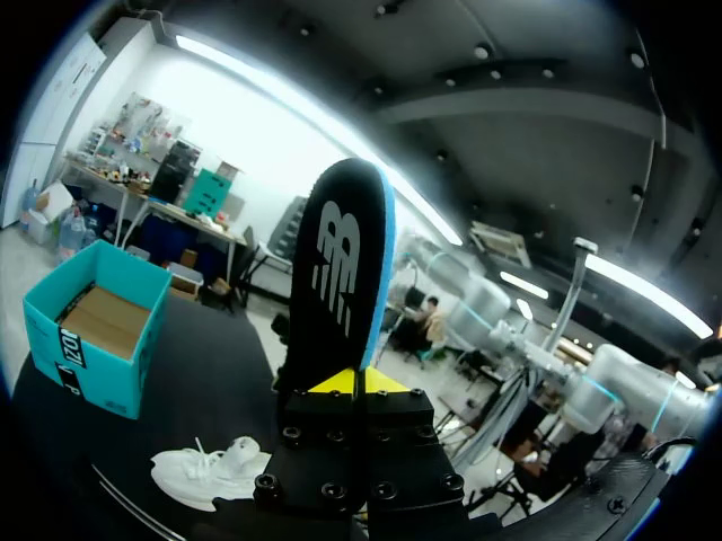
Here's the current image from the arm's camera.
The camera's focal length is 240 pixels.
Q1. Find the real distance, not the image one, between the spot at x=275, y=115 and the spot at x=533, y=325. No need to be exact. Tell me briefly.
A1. The spot at x=533, y=325 lies at a distance from the spot at x=275, y=115 of about 286 inches.

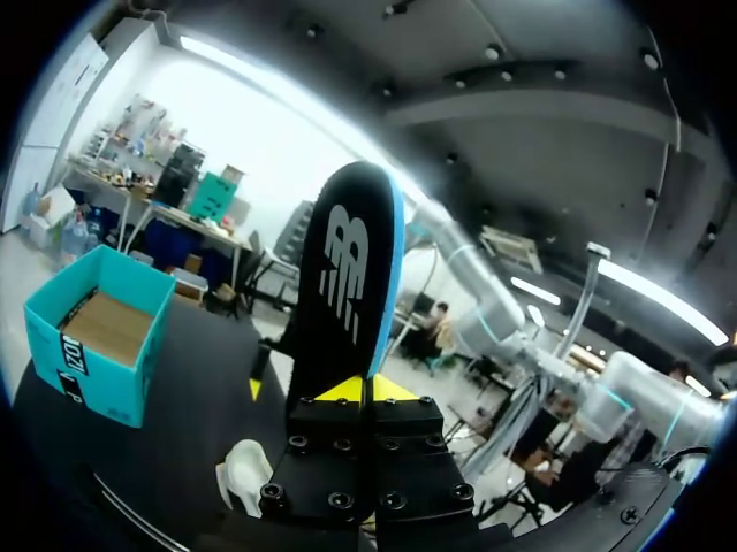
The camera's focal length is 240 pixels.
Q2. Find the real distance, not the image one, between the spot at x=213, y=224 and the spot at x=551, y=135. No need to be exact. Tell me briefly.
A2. The spot at x=551, y=135 lies at a distance from the spot at x=213, y=224 of about 148 inches.

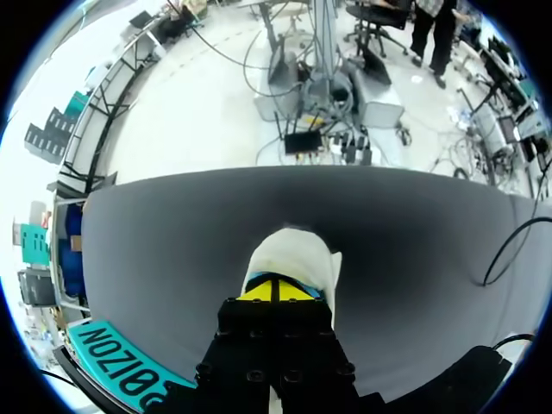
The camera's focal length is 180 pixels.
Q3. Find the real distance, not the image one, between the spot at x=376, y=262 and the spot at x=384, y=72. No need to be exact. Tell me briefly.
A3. The spot at x=384, y=72 lies at a distance from the spot at x=376, y=262 of about 36 inches.

